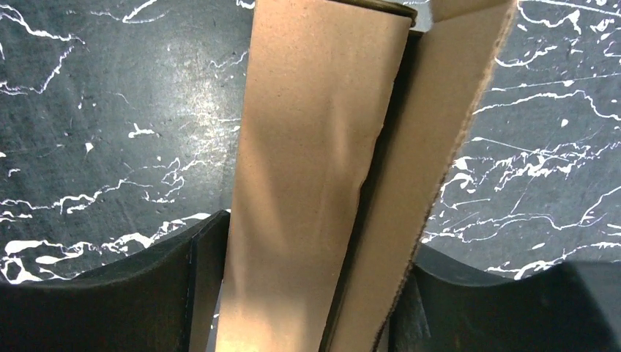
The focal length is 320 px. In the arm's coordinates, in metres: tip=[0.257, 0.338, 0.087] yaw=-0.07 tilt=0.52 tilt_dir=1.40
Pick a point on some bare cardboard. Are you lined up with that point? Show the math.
Bare cardboard: at (329, 44)
Where the gripper would land: (294, 216)
Error right in the image: about 0.011 m
Error up in the image: about 0.073 m
Image right, in the arm's axes = (cos(yaw), sin(yaw)) = (cos(-0.07), sin(-0.07)) = (0.998, -0.070)
Image up, in the arm's axes = (-sin(yaw), cos(yaw)) = (0.070, 0.998)
Move = error right * image right + error up * image up = 0.011 * (0.998, -0.070) + 0.073 * (0.070, 0.998) = (0.016, 0.072) m
New position = tip + move = (0.257, 0.338) + (0.016, 0.072) = (0.273, 0.410) m
Length of the move = sqrt(0.016^2 + 0.072^2) = 0.074 m
Lined up (within 0.02 m)? 0.074 >= 0.02, so no
